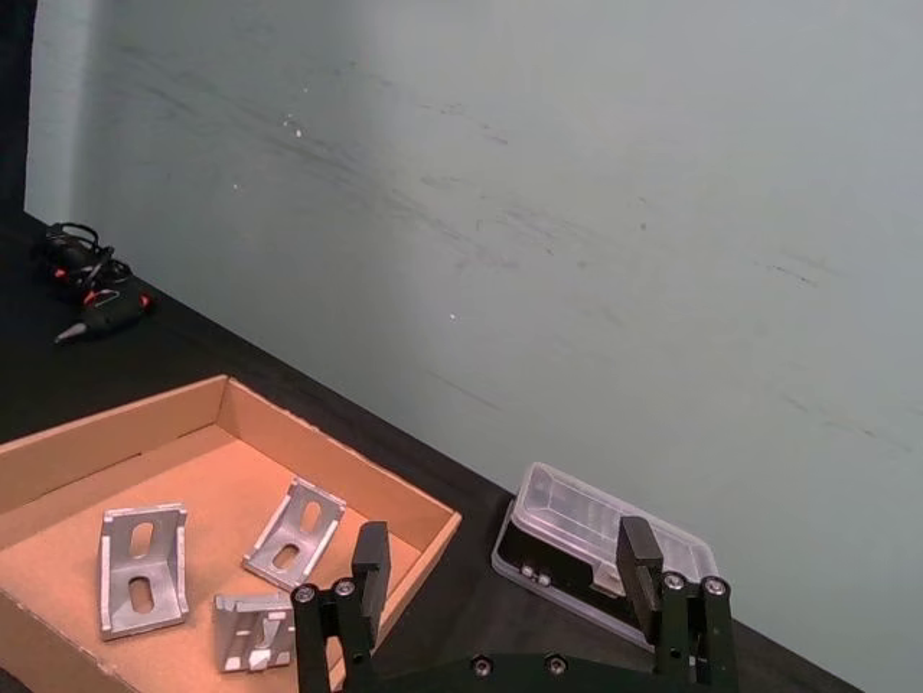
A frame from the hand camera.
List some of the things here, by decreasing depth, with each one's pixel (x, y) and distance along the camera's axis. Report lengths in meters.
1. clear plastic box: [561, 511], 0.396 m
2. brown cardboard box: [217, 446], 0.395 m
3. silver metal bracket: [284, 555], 0.330 m
4. silver metal bracket: [143, 592], 0.273 m
5. silver metal bracket: [251, 633], 0.244 m

